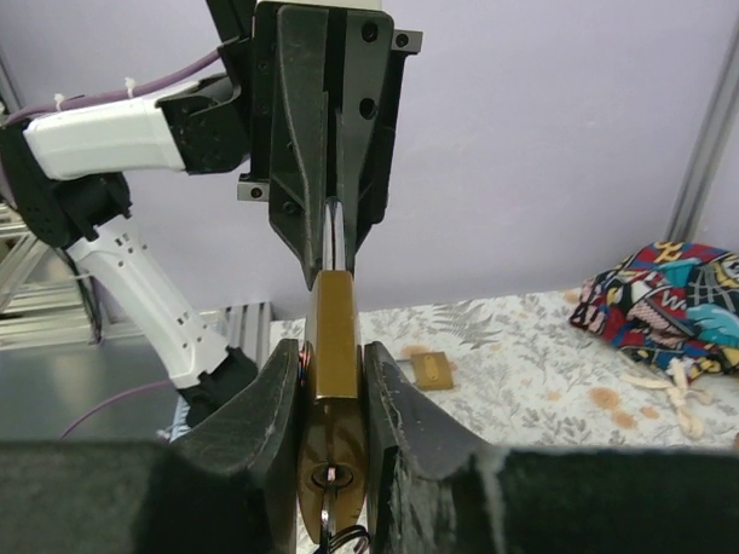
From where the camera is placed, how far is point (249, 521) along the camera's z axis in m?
0.055

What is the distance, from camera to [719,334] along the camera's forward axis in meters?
0.724

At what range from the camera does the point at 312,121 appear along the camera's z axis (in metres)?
0.222

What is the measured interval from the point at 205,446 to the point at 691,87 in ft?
3.067

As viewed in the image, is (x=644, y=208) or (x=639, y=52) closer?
(x=639, y=52)

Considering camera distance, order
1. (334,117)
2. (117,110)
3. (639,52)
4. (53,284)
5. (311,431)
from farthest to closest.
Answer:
(53,284)
(639,52)
(117,110)
(334,117)
(311,431)

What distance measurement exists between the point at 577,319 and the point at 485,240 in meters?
0.197

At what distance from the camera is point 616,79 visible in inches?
30.68

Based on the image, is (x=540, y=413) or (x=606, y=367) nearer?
(x=540, y=413)

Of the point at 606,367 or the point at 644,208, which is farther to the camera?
the point at 644,208

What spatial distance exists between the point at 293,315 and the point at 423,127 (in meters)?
0.402

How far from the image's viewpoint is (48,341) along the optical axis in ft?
2.819

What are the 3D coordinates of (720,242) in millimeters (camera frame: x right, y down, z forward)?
(559, -55, 865)

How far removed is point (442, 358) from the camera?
2.546 feet

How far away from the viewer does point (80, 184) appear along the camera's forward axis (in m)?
0.483

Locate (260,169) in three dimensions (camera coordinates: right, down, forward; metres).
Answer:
(-0.057, -0.055, 0.269)

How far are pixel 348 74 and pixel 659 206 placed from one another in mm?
851

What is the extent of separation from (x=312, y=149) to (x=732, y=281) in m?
0.766

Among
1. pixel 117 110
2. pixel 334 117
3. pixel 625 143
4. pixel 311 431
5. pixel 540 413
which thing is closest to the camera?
pixel 311 431

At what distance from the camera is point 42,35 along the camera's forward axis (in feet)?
2.090

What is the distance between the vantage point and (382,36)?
0.751ft

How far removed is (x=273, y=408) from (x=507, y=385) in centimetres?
70.2

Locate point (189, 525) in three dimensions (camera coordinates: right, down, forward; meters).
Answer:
(-0.016, 0.021, 0.043)
